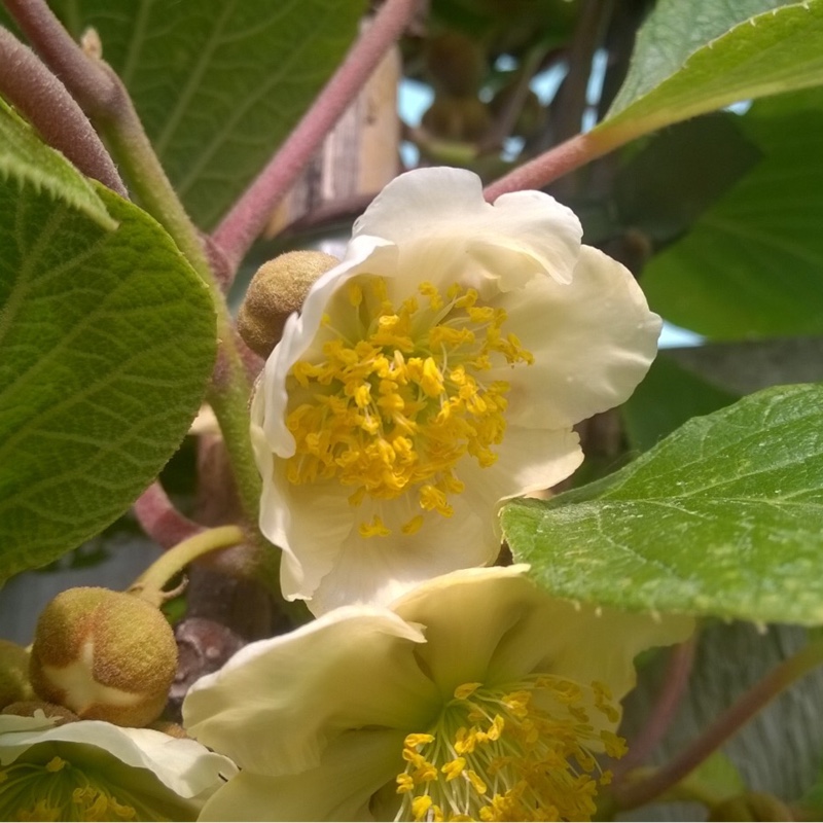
Q1. Grasp planning: width of the flower center seen at (x=403, y=398)? Roughly is fine.
A1. 25 millimetres

Q2. Give the 3D distance separating the small fuzzy fruit seen at (x=104, y=656) and the kiwi flower seen at (x=436, y=384).
(a) 46 millimetres
(b) 21 millimetres
A2. a

Q3. Checking: how far is the white flower petal seen at (x=528, y=632) from my camera right now?
(a) 92 millimetres
(b) 149 millimetres
A3. b

Q4. Find the true width of the small fuzzy fruit seen at (x=104, y=656). Roughly is fine.
A4. 15 millimetres

